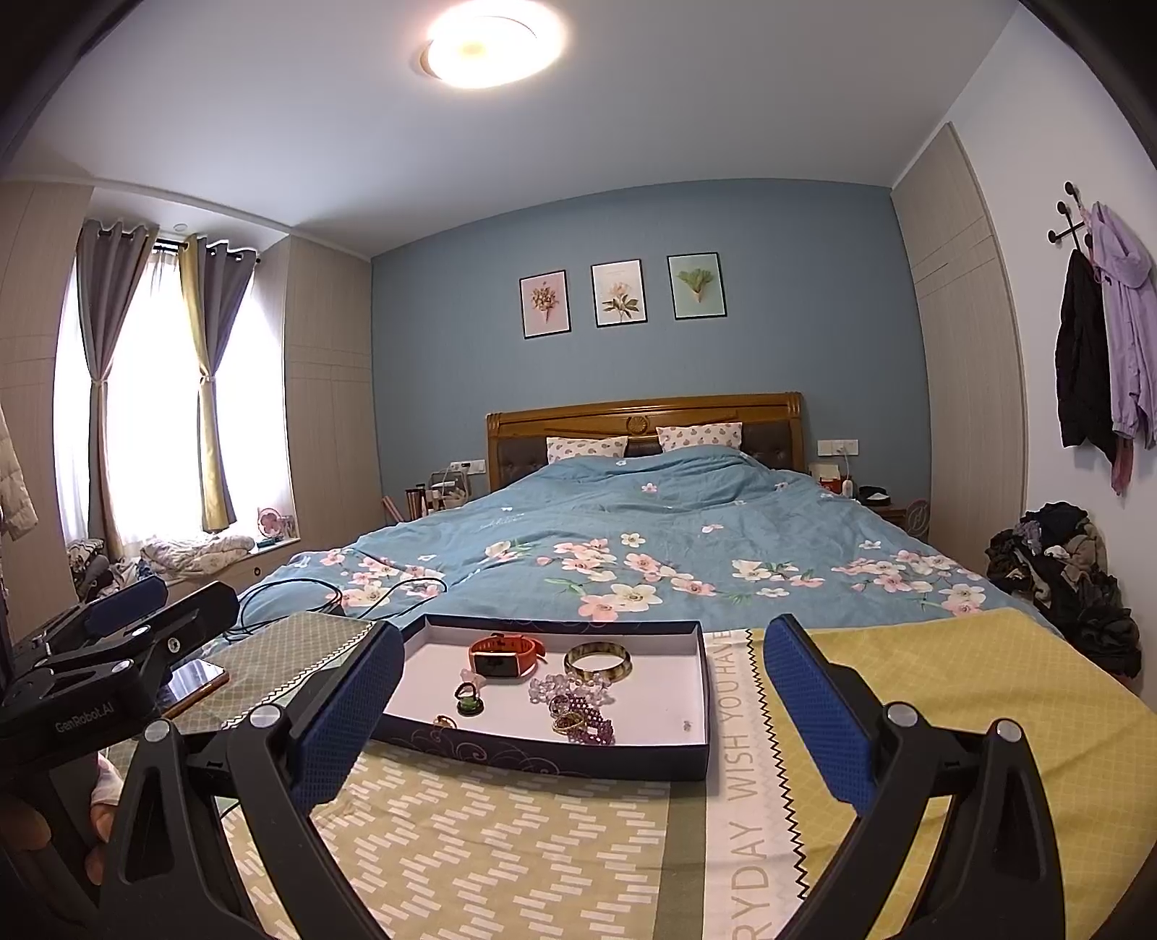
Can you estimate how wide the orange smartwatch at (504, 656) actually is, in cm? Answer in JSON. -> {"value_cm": 6.5}
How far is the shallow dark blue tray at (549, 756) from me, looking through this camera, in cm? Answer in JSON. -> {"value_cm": 24.9}
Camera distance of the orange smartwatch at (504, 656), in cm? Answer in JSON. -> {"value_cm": 37.7}
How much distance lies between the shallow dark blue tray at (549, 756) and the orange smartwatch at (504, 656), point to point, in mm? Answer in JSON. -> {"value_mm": 139}
